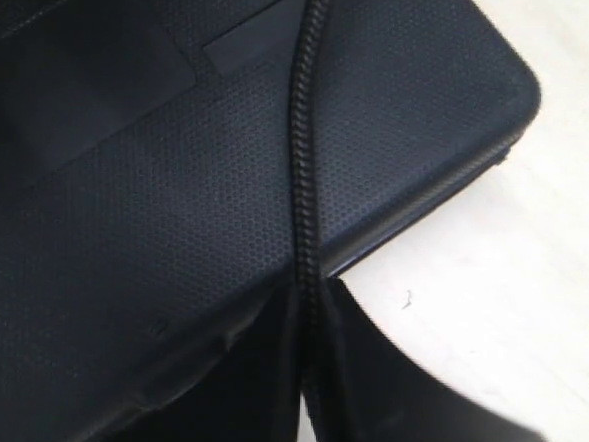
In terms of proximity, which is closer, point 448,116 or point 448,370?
point 448,116

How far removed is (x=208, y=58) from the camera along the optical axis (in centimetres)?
14.2

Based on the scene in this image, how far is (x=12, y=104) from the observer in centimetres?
14.0

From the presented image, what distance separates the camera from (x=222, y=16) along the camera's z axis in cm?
14.5

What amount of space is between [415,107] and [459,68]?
1.8cm

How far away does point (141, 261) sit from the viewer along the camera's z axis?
0.434ft

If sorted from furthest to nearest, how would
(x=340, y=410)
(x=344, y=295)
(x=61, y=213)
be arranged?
(x=61, y=213), (x=344, y=295), (x=340, y=410)

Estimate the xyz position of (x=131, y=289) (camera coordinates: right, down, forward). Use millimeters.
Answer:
(-43, 18, 131)

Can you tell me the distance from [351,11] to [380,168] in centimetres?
4.9

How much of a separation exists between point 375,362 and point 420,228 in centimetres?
12.8

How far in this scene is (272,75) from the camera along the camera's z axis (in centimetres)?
14.2

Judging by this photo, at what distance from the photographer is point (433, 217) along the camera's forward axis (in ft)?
0.66

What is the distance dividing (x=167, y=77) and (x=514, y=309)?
154 millimetres

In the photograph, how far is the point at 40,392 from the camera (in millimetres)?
127

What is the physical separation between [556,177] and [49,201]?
0.19 meters

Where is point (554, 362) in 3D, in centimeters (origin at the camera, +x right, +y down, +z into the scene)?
(9.9, 5.4, 19.2)

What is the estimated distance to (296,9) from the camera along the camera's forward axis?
0.479 ft

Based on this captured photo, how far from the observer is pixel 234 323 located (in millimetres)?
134

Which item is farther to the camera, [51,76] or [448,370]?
[448,370]

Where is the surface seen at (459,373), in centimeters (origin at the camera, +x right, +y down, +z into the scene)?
(6.2, 5.8, 19.1)

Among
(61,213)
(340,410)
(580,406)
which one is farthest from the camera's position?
(580,406)

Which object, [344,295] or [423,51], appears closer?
[344,295]
